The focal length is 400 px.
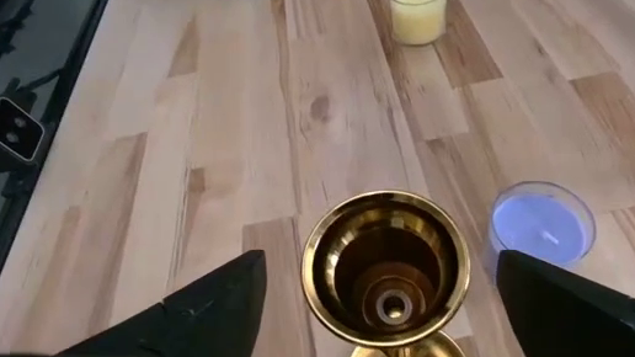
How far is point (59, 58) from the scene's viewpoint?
476mm

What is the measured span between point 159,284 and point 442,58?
0.952 feet

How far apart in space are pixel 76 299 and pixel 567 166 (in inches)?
13.75

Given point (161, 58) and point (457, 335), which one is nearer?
point (457, 335)

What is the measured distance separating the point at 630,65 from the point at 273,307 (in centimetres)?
32.9

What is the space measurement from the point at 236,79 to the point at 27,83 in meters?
0.24

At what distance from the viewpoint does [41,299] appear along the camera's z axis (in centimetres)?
28.8

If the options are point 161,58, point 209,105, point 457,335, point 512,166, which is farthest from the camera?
point 161,58

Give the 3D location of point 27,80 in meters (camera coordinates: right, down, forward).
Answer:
(-0.312, -0.105, 0.459)

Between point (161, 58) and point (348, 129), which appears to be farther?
point (161, 58)

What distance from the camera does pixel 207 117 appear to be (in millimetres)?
365

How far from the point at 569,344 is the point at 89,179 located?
36.8cm

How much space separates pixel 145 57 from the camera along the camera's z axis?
446 mm

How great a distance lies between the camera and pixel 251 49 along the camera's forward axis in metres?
0.41

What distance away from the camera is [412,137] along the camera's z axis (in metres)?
0.30

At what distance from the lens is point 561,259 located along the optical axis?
0.19 meters

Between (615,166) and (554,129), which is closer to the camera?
(615,166)

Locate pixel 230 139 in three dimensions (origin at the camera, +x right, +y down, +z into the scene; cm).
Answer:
(-7.2, -3.2, 34.2)

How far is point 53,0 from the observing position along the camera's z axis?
0.57 m

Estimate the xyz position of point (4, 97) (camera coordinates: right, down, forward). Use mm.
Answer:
(-259, -66, 354)

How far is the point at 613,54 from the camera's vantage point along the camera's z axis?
31.0 cm

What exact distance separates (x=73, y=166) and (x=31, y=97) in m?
0.09

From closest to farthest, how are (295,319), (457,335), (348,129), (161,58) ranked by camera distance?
(457,335) < (295,319) < (348,129) < (161,58)
